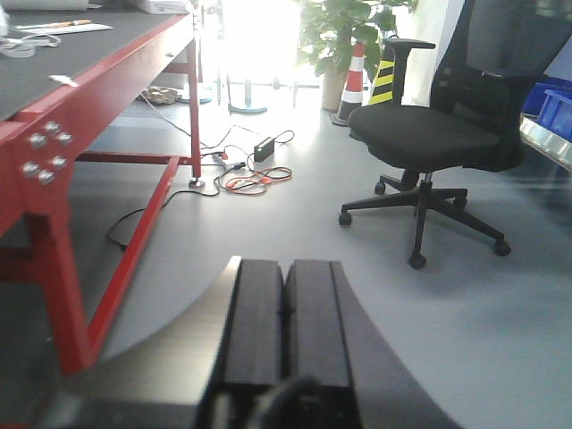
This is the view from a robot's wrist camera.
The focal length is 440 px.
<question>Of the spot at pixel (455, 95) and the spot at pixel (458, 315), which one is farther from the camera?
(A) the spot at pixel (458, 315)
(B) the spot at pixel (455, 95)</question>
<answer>(B) the spot at pixel (455, 95)</answer>
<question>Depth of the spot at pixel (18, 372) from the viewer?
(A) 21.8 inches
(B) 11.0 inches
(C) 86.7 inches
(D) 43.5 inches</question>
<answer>(D) 43.5 inches</answer>
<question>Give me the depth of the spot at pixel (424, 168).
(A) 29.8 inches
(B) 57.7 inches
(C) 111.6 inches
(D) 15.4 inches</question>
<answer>(B) 57.7 inches</answer>
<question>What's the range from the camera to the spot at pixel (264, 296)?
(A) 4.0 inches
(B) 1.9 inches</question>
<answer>(A) 4.0 inches</answer>
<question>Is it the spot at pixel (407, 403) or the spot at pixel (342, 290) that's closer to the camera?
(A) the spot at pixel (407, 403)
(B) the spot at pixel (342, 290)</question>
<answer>(A) the spot at pixel (407, 403)</answer>
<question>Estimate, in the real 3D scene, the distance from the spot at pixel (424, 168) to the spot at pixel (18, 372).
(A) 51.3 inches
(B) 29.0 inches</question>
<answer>(A) 51.3 inches</answer>
